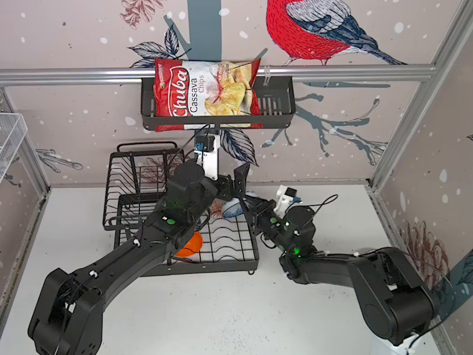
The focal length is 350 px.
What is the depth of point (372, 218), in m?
1.164
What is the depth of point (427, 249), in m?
1.019
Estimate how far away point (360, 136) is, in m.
1.161
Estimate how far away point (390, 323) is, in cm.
51.7
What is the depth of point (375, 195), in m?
1.289
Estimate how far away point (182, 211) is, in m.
0.654
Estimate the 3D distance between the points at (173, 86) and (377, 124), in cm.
67.2
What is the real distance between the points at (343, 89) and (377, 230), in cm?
46.2
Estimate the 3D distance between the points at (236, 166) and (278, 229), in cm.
46.0
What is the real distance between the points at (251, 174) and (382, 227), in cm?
46.5
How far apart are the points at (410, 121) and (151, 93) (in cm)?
79.6
